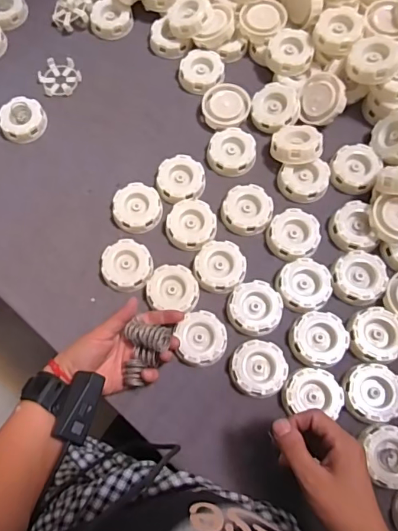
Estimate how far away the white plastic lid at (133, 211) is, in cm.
60.5
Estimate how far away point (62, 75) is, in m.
0.683
